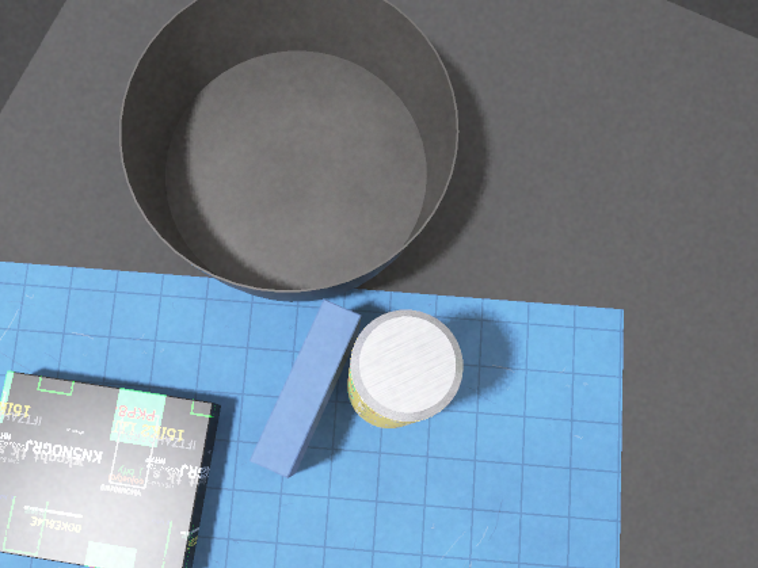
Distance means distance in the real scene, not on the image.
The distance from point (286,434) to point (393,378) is 8.5 cm.
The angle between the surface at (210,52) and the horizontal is 82 deg.
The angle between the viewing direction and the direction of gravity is 13 deg.
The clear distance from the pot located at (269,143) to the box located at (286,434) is 0.5 cm.
